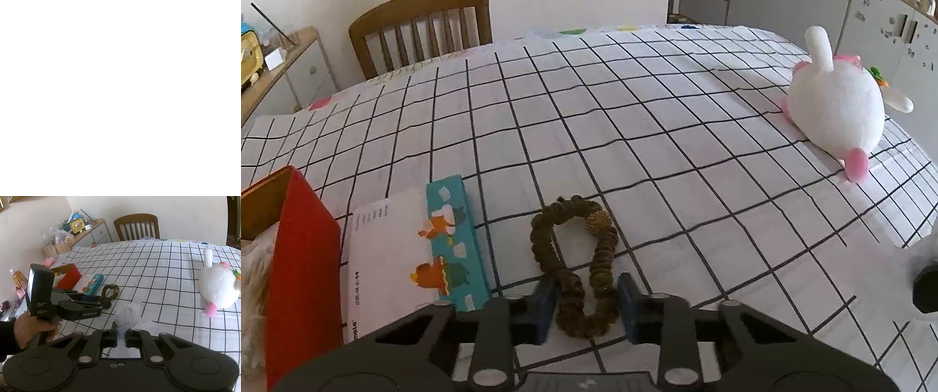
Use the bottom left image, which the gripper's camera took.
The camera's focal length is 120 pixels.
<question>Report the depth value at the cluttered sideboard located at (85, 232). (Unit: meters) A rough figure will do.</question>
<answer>Roughly 0.94 m from the viewpoint.</answer>
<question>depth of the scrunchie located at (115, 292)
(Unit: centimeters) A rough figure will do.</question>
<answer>Maybe 32 cm.</answer>
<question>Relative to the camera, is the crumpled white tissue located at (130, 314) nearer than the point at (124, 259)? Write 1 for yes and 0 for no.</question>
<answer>1</answer>
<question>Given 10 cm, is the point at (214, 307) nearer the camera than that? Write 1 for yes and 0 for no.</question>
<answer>0</answer>
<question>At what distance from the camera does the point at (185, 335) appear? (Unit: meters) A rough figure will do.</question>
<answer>Estimated at 0.20 m.</answer>
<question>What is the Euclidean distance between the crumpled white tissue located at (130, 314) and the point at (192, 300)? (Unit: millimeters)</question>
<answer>Around 193 mm.</answer>
